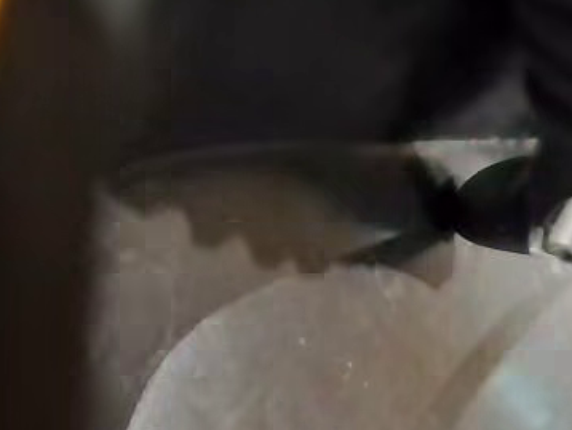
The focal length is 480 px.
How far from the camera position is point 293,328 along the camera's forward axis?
3.69 inches

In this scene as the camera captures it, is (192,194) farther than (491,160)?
No

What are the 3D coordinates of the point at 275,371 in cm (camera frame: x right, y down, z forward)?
(-0.2, 3.0, 9.0)

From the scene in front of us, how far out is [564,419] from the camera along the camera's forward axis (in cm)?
14.8

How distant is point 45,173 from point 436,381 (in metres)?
0.099

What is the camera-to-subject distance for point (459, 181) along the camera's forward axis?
113 mm

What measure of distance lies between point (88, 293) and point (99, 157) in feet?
0.067

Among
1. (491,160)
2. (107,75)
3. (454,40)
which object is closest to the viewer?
(107,75)

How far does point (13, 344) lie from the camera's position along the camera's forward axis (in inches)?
2.56

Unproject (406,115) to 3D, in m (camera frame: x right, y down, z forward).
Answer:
(0.025, -0.020, 0.103)

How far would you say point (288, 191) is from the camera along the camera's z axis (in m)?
0.094

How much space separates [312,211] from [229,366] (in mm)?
34

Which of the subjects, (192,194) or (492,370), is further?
(492,370)

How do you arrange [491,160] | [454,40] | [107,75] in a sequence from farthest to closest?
[491,160], [454,40], [107,75]

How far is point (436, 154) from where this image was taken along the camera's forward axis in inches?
4.35

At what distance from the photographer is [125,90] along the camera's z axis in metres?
0.071

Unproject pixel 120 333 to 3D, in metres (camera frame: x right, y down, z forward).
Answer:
(-0.026, 0.019, 0.075)

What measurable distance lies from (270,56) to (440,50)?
0.032 m

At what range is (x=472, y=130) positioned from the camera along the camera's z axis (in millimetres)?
108

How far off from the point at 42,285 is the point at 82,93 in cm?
2.7

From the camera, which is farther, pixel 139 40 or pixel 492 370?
pixel 492 370

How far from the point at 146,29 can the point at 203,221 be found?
3.2cm

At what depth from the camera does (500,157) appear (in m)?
0.114
